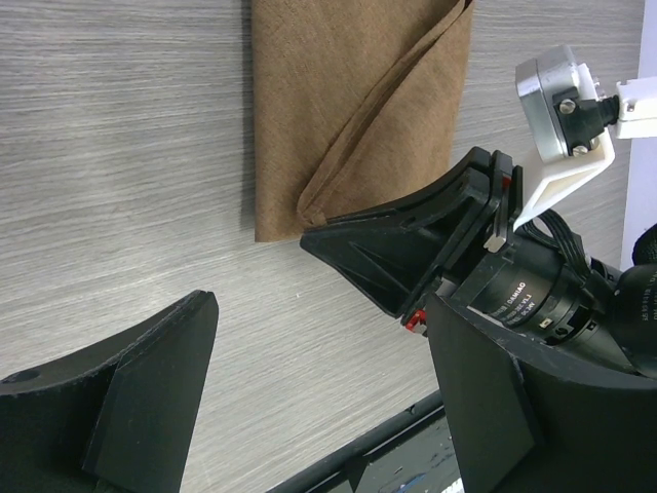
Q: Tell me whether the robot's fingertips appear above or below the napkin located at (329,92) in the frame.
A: The robot's fingertips appear below the napkin located at (329,92) in the frame.
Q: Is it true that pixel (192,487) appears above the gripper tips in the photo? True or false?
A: False.
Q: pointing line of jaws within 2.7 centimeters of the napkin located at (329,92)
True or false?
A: False.
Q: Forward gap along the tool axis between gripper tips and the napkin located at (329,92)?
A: 22.3 centimeters in the pointing direction.
